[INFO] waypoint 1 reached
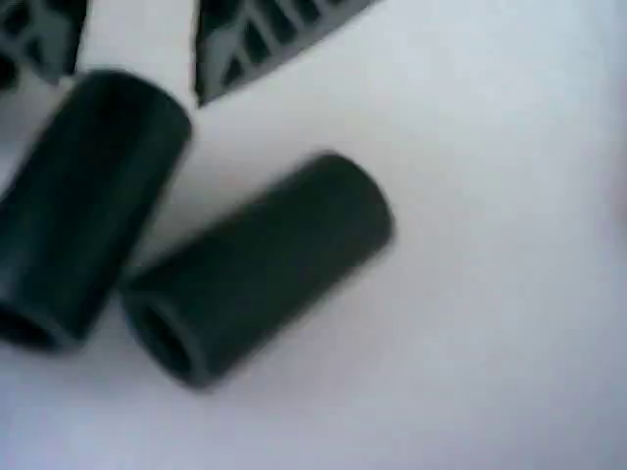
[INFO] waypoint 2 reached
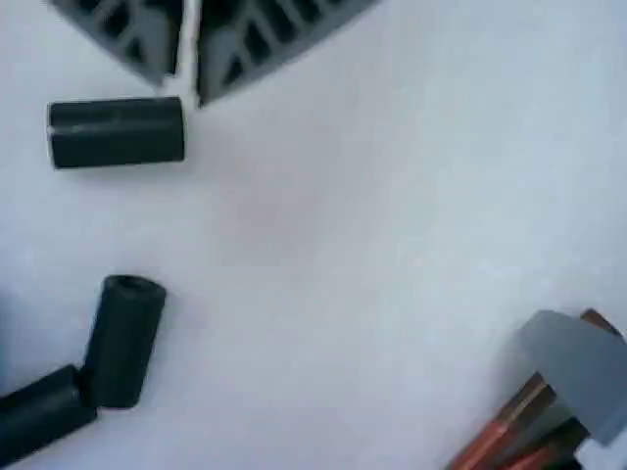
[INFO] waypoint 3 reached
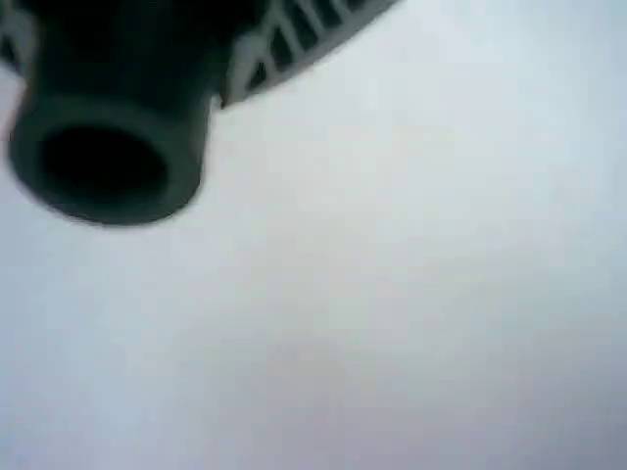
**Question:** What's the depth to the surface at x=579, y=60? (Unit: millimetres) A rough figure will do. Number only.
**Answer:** 157

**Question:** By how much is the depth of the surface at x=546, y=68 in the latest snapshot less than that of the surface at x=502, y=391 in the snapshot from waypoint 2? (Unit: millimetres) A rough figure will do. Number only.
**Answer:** 88

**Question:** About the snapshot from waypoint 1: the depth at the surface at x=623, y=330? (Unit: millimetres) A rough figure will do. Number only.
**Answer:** 161

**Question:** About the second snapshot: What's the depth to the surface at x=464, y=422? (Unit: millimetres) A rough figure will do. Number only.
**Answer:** 245

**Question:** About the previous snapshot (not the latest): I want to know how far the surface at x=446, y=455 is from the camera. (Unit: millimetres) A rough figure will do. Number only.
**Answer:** 245

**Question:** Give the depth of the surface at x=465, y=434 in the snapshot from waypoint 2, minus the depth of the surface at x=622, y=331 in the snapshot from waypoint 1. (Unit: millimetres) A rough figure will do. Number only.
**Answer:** 86

